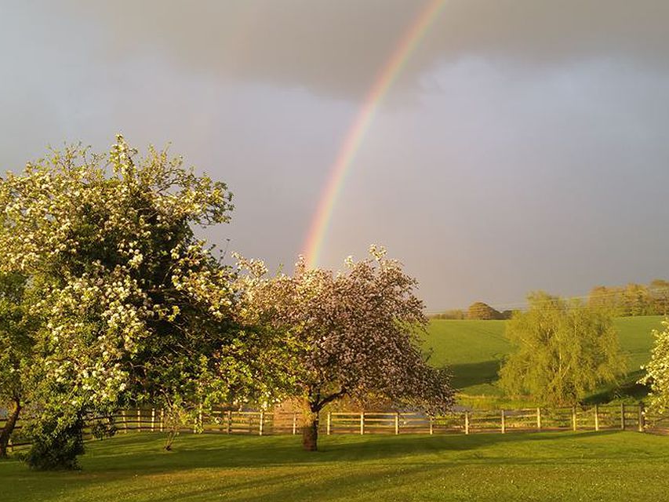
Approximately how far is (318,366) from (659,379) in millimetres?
18380

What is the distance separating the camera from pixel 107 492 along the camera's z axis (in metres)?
20.3

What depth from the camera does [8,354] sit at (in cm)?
3127

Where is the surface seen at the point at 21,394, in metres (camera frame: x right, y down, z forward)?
(-14.17, 6.48, 32.12)

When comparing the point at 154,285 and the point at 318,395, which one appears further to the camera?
the point at 318,395

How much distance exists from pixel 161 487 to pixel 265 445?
20279mm

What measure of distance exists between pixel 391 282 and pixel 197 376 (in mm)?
17909

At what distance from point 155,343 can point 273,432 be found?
94.5 feet

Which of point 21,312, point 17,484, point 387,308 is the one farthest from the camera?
point 387,308

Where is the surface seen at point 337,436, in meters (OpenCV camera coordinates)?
(0.20, 12.43, 47.98)

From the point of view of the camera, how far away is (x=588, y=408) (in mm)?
61644

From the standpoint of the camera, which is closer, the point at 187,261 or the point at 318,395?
the point at 187,261

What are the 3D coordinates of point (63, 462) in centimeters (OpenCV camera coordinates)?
(-974, 758, 2549)

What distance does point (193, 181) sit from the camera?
2673 centimetres

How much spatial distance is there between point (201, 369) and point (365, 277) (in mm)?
16765

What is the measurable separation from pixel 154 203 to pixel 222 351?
579 cm

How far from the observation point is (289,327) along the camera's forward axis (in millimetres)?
33713

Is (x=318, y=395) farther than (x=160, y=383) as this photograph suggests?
Yes

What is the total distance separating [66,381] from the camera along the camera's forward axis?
23.2 meters

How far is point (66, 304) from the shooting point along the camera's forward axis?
23.1 meters

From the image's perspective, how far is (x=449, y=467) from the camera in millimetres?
27219

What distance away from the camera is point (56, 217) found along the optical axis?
2429 cm

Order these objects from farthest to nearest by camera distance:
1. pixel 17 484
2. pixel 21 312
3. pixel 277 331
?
pixel 21 312
pixel 277 331
pixel 17 484
